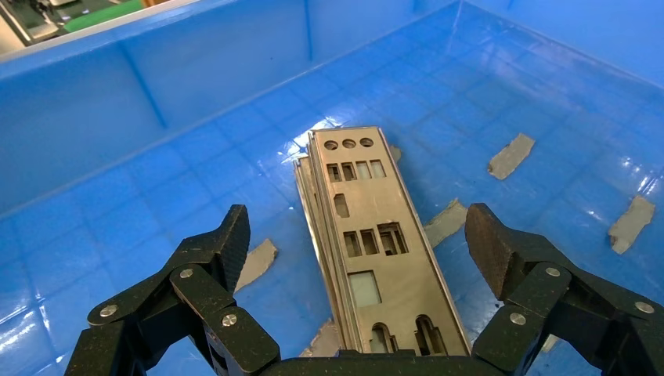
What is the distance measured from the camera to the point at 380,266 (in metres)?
0.15

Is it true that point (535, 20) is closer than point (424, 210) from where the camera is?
No

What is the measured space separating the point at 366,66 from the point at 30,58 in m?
0.21

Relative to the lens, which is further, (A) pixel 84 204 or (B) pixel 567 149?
(B) pixel 567 149

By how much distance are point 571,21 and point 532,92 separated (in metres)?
0.09

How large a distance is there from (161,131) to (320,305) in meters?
0.15

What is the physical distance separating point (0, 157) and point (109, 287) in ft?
0.29

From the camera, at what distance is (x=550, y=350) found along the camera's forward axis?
0.15 m

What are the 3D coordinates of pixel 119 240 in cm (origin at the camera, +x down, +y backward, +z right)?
(2.6, -18.2, -11.5)

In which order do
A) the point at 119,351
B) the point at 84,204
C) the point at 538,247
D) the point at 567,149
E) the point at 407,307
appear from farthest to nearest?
the point at 567,149 > the point at 84,204 > the point at 407,307 > the point at 538,247 > the point at 119,351

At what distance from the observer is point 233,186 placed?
204 millimetres

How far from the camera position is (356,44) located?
28.5 cm

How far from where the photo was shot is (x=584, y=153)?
0.730ft

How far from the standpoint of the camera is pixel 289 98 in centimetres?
25.1

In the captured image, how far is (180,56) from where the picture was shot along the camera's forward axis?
0.20 meters

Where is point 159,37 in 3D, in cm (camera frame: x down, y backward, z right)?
(-8.4, -18.4, -9.4)

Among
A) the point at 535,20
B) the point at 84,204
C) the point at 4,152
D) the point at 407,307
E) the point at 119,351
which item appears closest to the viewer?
the point at 119,351

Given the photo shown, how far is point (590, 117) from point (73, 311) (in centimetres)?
33.7

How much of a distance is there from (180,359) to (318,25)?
0.743 feet

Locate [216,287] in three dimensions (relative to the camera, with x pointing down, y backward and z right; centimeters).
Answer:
(2.8, -9.9, -3.4)

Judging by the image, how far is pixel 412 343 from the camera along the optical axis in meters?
0.13

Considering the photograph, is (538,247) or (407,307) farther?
(407,307)

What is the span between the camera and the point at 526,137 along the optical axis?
0.23 m
